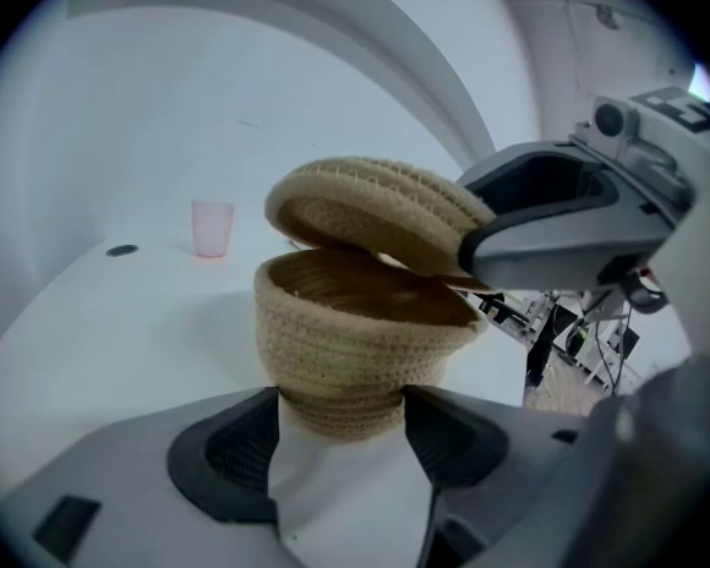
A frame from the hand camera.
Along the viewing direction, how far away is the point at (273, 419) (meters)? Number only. 0.069
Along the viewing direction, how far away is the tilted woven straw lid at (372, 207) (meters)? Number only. 0.062
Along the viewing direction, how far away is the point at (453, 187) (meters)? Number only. 0.061
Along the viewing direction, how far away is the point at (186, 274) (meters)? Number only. 0.210
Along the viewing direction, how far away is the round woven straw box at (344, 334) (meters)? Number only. 0.071
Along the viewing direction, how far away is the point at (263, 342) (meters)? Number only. 0.087
